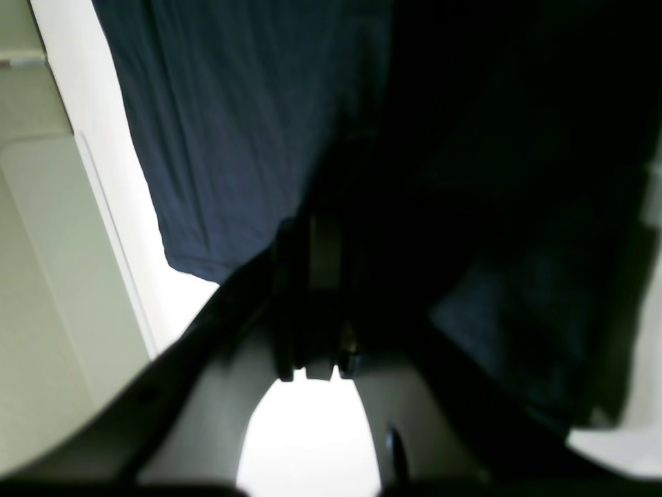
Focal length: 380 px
Looking at this photo, what's the depth of point column 31, row 104?
around 49 centimetres
Along the viewing direction, how far away is point column 43, row 352?
around 54 centimetres
In this picture, how far from the camera is point column 12, row 231?
around 50 centimetres
Estimate the distance between the camera and point column 30, row 56.
around 47 centimetres
Give me the depth of point column 23, row 371.
around 53 centimetres
What's the range from the camera to point column 65, row 192?
around 53 centimetres
What's the depth to point column 47, row 290?
around 54 centimetres
